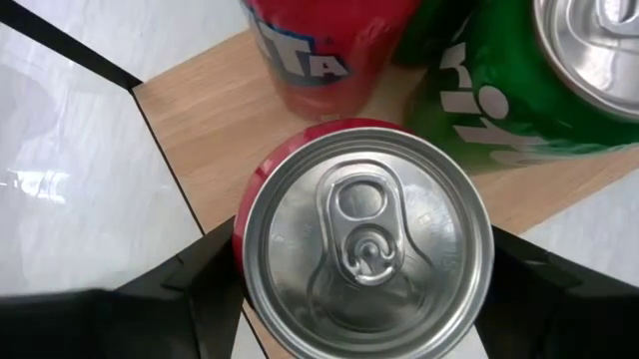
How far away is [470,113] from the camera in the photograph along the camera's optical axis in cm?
11.3

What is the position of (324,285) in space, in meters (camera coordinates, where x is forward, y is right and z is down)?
(0.075, 0.001, 0.024)

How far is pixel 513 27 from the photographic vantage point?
8.7 centimetres

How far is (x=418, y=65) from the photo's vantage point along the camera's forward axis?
191mm

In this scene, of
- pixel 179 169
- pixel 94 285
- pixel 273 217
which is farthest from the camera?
pixel 94 285

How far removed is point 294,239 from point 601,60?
90 mm

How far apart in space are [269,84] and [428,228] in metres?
0.16

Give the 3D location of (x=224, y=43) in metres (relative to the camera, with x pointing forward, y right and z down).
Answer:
(0.206, -0.061, -0.088)

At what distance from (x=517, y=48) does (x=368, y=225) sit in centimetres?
6.4

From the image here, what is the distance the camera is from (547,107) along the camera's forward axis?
0.284ft

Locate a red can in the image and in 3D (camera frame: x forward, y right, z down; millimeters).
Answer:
(364,239), at (75, 10, 14)

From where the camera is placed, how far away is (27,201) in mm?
244

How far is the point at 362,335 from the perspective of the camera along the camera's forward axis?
7.4 cm

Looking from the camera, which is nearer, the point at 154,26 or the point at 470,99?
the point at 470,99

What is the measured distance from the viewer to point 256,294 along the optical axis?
0.239 ft

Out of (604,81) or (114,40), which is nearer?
(604,81)

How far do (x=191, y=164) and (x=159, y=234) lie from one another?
7.6 cm

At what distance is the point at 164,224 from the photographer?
0.24 m
